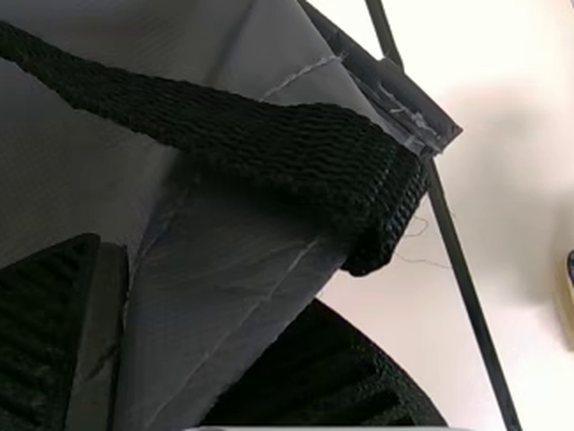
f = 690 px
[request] Give me the depth of the spot at <414, 75>. (in cm) No need to be exact.
[reply] 54 centimetres.
[request] Is the distance from the camera to the spot at <451, 7> greater than the distance to the spot at <119, 9>?
[reply] Yep.
[request] Distance of the spot at <419, 371> from the lens, in cm? No need to be exact.
[reply] 48 centimetres.
[request] Which is farther away in this picture, the spot at <57, 149> or the spot at <421, 278>?
[reply] The spot at <421, 278>.
